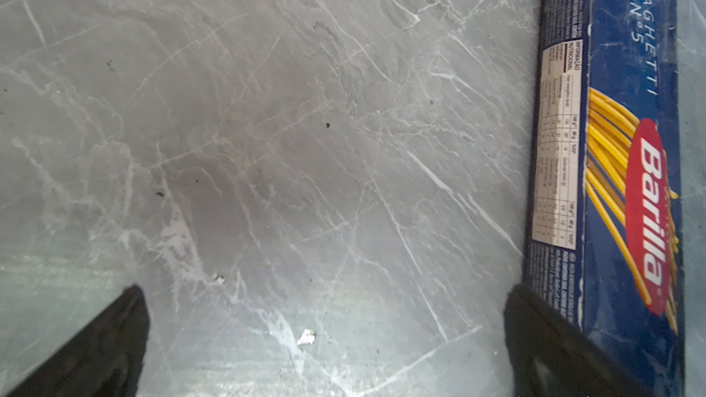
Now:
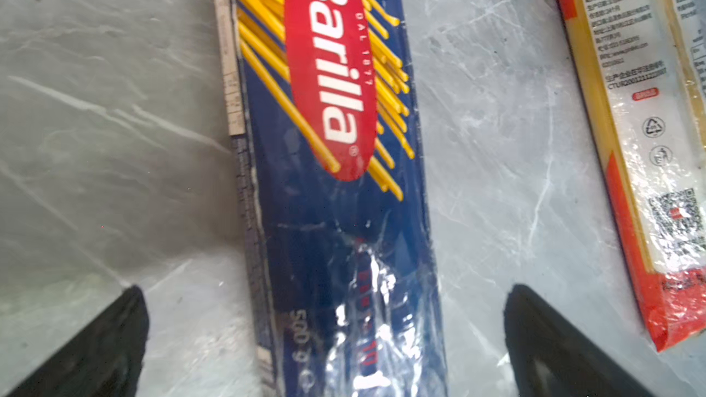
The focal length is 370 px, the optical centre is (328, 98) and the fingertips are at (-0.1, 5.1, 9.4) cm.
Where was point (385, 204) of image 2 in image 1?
[672, 338]
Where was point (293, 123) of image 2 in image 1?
[624, 258]
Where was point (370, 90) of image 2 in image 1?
[668, 247]
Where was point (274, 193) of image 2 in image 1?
[600, 304]
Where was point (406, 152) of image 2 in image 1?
[676, 301]
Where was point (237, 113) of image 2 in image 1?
[567, 232]
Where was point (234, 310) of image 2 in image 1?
[500, 378]
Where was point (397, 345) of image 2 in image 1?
out of view
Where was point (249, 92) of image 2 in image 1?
[588, 222]
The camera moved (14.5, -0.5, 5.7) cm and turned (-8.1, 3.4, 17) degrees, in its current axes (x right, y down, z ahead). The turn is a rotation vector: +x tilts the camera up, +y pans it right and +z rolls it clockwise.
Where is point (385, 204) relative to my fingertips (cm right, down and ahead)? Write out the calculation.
Same point in image 1: (672, 338)
Lens distortion: small
Corrected for the turn = (672, 338) rotated by (8.1, -3.4, -17) degrees = (657, 167)
Parallax in x = 657 - 385 = 272 px
Pixels from centre = 657 - 328 = 329 px
Depth = (focal length * move right - pixels from centre * move ahead) / parallax = (370 * 14.5 - 329 * 5.7) / 272 = (5365 - 1875.3) / 272 = 3489.7 / 272 = 12.8 cm
Right of the camera: about 2.0 cm
Down from the camera: about 3.5 cm
From the fingertips = (right, down, depth) - fingertips = (2.0, 3.5, 12.8) - (-0.1, 5.1, 9.4) = (2.1, -1.6, 3.4) cm
Would closing now pinch that exact spot? no
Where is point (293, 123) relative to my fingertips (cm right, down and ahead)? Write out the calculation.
Same point in image 1: (624, 258)
Lens distortion: small
Corrected for the turn = (624, 258) rotated by (8.1, -3.4, -17) degrees = (605, 113)
Parallax in x = 605 - 293 = 312 px
Pixels from centre = 605 - 328 = 277 px
Depth = (focal length * move right - pixels from centre * move ahead) / parallax = (370 * 14.5 - 277 * 5.7) / 312 = (5365 - 1578.9) / 312 = 3786.1 / 312 = 12.1 cm
Right of the camera = (x - centre x) * depth / focal length = (293 - 328) * 12.1 / 370 = -1.1 cm
Down from the camera = (y - centre y) * depth / focal length = (123 - 98) * 12.1 / 370 = 0.8 cm
From the fingertips = (right, down, depth) - fingertips = (-1.1, 0.8, 12.1) - (-0.1, 5.1, 9.4) = (-1.0, -4.3, 2.7) cm
Would closing now pinch that exact spot? no
